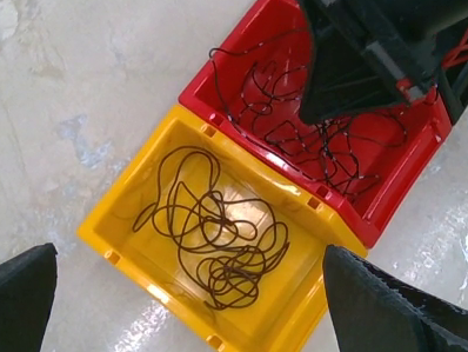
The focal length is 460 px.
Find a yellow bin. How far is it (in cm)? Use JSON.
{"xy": [261, 337], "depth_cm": 36.4}
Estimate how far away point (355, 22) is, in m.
0.24
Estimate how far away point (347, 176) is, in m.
0.39
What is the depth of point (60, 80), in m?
0.43
